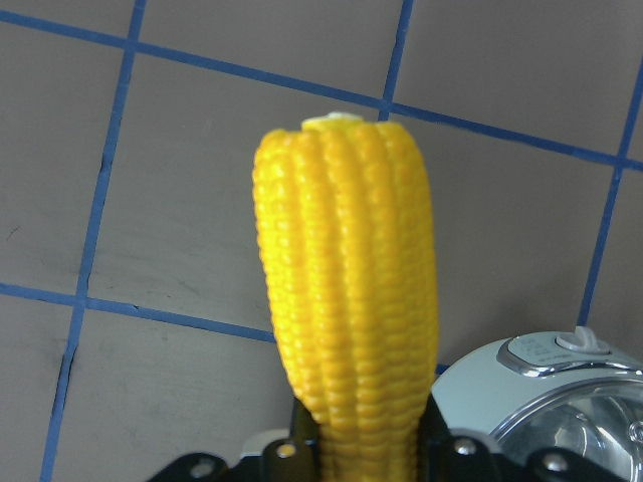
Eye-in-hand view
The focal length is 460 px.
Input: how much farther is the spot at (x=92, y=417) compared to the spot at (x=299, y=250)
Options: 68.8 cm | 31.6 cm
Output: 31.6 cm
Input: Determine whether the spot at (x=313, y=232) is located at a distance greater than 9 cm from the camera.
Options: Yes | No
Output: Yes
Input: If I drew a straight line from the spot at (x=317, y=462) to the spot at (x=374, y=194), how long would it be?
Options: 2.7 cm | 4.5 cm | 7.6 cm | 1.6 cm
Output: 7.6 cm
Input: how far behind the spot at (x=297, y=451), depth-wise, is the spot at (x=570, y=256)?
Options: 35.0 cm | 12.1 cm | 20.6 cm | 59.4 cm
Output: 35.0 cm
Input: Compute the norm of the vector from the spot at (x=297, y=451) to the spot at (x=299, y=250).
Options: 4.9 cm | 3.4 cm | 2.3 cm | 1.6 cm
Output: 4.9 cm
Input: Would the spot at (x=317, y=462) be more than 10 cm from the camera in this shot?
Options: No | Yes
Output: Yes
